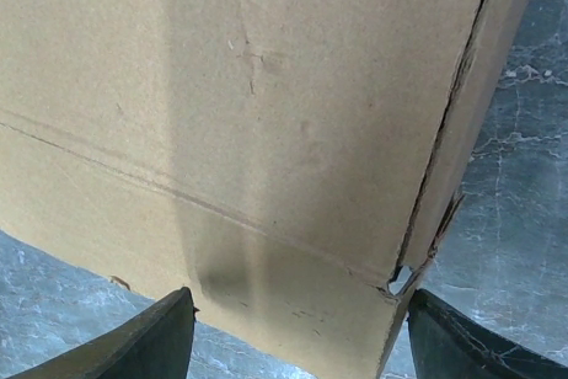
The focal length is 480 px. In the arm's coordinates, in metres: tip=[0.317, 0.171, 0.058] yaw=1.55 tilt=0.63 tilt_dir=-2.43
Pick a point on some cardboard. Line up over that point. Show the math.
Cardboard: at (246, 128)
Spot straight below the gripper: (298, 301)
Error right in the picture: about -0.003 m
Error up in the picture: about 0.057 m
Picture right, in the arm's axes = (cos(yaw), sin(yaw)) = (cos(1.55), sin(1.55)) = (0.021, 1.000)
Picture up, in the arm's axes = (-sin(yaw), cos(yaw)) = (-1.000, 0.021)
Move = error right * picture right + error up * picture up = -0.003 * (0.021, 1.000) + 0.057 * (-1.000, 0.021) = (-0.057, -0.002) m
New position = tip + move = (0.317, 0.171) + (-0.057, -0.002) = (0.260, 0.169) m
Length of the move = sqrt((-0.057)^2 + (-0.002)^2) = 0.057 m
Already lined up (within 0.02 m)? 0.057 >= 0.02, so no
